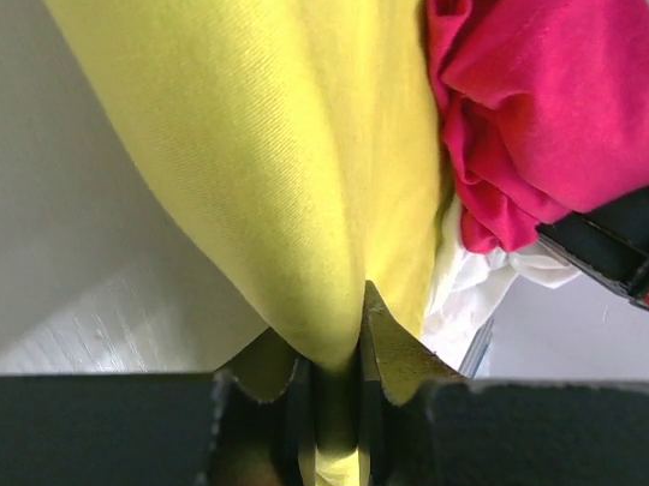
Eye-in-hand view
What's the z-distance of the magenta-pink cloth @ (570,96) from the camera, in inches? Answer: 7.1
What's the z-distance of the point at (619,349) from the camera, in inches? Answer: 23.8
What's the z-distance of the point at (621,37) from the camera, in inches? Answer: 6.8
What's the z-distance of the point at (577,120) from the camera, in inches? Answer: 7.3
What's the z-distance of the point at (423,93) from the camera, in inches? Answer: 7.3
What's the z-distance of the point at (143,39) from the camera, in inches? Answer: 2.6
